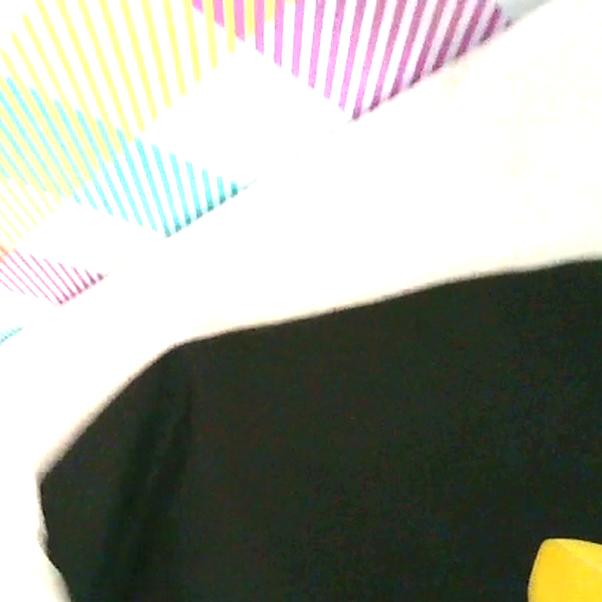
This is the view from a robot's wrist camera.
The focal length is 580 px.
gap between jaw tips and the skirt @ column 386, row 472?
188mm.
